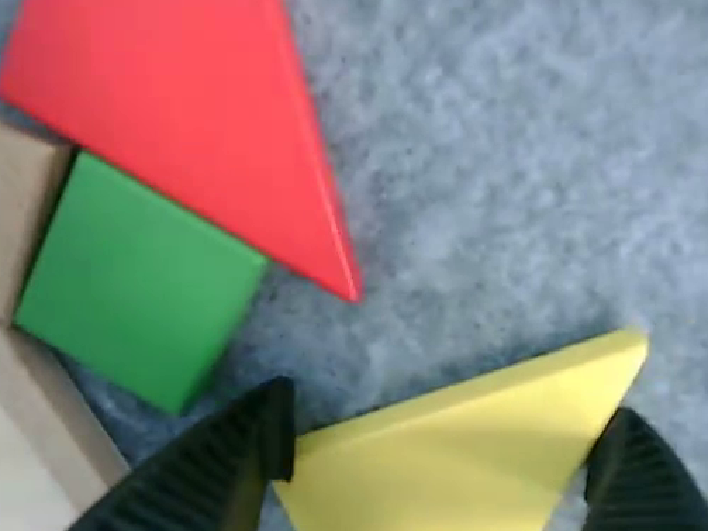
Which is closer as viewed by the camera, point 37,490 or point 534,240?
point 534,240

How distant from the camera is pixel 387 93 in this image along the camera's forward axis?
99mm

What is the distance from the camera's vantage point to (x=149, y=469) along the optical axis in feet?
0.296

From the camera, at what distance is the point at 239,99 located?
0.095m

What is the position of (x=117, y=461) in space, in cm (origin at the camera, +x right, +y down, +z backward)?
(-4.6, 3.8, -12.2)

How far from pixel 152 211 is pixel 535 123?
0.061m

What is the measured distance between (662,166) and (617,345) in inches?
1.10

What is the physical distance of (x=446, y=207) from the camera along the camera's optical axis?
4.05 inches

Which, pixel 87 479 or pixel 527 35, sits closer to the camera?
pixel 527 35

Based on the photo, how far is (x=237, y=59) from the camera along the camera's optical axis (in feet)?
0.306

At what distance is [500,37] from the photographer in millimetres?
95

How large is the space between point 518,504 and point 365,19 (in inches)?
3.30

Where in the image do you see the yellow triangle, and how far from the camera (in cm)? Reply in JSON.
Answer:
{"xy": [451, 504], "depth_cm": 11.1}

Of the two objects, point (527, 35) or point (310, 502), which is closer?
point (527, 35)

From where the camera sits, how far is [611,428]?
10.4cm

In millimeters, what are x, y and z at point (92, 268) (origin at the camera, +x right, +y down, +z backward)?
(-44, 0, -105)

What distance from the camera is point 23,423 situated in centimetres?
11.5

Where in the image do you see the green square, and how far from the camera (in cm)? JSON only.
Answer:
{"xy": [141, 279], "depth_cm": 10.4}

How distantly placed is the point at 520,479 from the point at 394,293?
38 millimetres
